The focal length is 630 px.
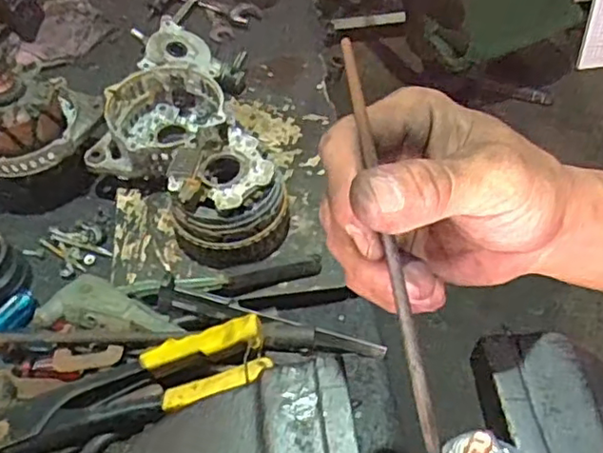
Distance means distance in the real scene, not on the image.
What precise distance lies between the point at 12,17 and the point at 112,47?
0.147 meters

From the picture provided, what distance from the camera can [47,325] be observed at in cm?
56.9

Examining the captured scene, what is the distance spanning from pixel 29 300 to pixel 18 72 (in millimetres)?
251

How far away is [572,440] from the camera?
30.1 cm

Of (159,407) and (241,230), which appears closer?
(159,407)

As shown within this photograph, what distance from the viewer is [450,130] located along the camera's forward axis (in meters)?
0.254

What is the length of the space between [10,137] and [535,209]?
59.8 centimetres

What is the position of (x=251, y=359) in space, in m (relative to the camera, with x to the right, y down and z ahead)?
(-0.039, 0.104, 0.489)

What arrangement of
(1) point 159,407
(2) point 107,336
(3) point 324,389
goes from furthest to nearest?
(2) point 107,336 > (1) point 159,407 > (3) point 324,389

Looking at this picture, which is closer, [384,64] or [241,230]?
[241,230]

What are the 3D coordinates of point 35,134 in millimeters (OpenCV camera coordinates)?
(-292, -101, 687)

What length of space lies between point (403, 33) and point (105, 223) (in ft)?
5.965

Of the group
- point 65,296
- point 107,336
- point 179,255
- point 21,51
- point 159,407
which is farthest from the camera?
point 21,51

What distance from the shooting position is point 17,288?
678 millimetres

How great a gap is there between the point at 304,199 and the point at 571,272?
1.418 feet

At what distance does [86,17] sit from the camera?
0.977 meters

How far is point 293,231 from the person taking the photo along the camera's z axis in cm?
69.8

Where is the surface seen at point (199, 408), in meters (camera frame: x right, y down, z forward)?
(-0.055, 0.099, 0.339)

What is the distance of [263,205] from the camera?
0.629 m

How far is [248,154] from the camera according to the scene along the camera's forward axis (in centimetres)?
64.0

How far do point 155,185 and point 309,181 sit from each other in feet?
0.594

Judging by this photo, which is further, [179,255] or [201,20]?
[201,20]

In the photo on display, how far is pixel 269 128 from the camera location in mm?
798
